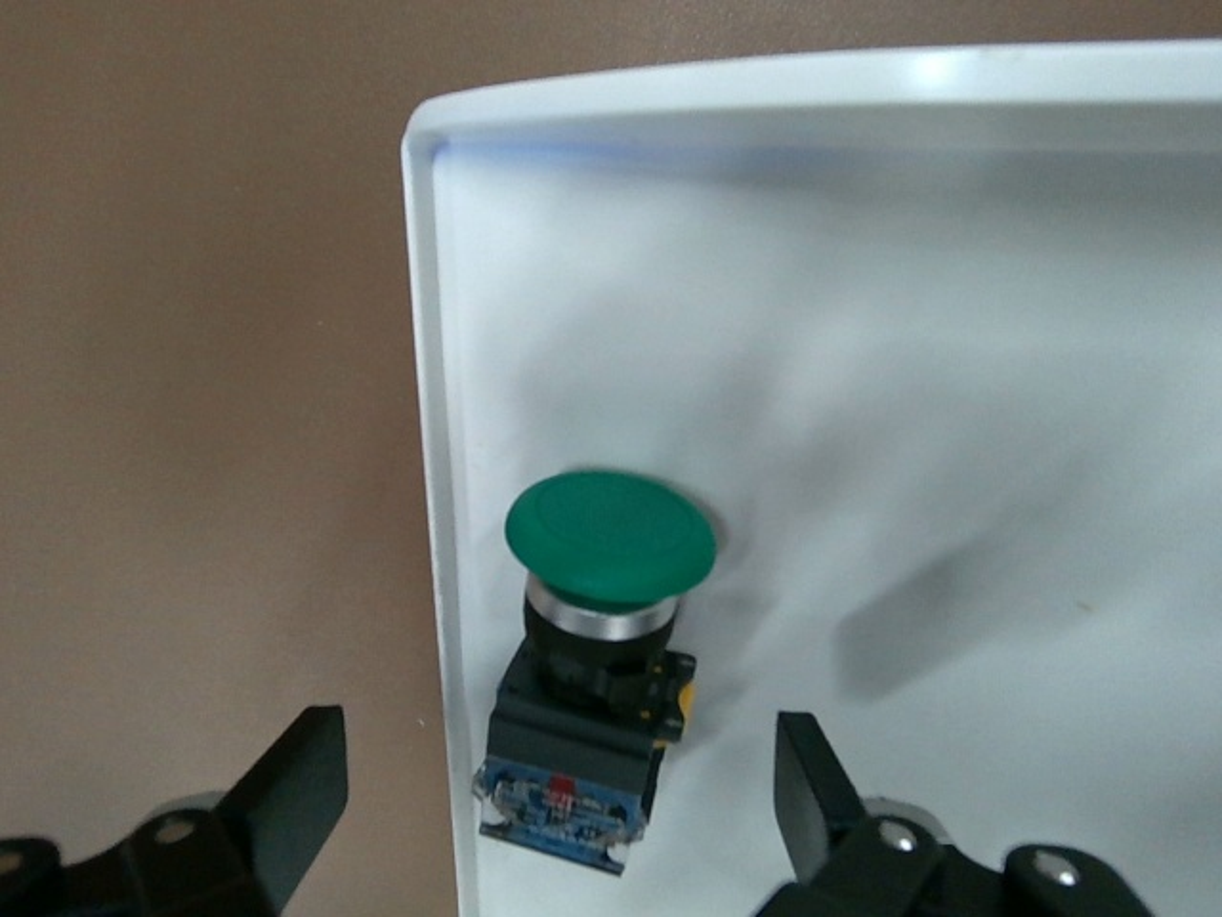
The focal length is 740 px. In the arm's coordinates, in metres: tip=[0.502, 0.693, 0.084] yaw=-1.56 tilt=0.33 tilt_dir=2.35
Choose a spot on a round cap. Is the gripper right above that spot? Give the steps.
Round cap: pixel (613, 539)
Going straight down, the gripper lands at: (599, 656)
Gap right in the picture ≈ 0.000 m
Gap up in the picture ≈ 0.028 m
Picture right, in the arm's axes = (cos(yaw), sin(yaw)) = (cos(-1.56), sin(-1.56)) = (0.011, -1.000)
Picture up, in the arm's axes = (-sin(yaw), cos(yaw)) = (1.000, 0.011)
Move = gap right × picture right + gap up × picture up = 0.000 × (0.011, -1.000) + 0.028 × (1.000, 0.011) = (0.028, 0.000) m
Goal = tip + move = (0.502, 0.693) + (0.028, 0.000) = (0.530, 0.693) m
Distance to move = √(0.028² + 0.000²) = 0.028 m
Lined up (within 0.02 m)? 0.028 ≥ 0.02, so no
